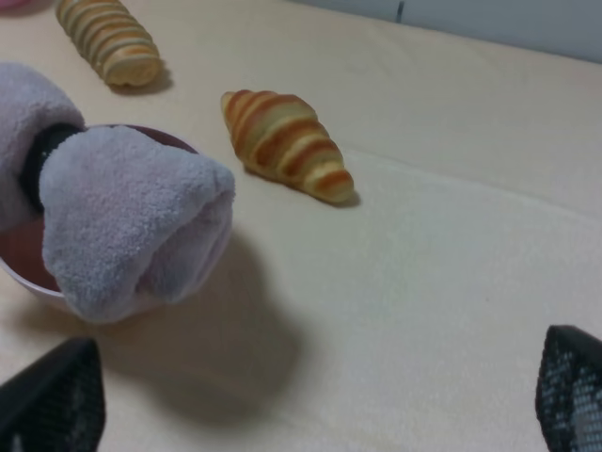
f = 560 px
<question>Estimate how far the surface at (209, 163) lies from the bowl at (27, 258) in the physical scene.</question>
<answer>roughly 14.8 cm</answer>
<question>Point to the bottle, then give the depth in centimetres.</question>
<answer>not found</answer>
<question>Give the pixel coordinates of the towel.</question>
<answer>(121, 206)</answer>
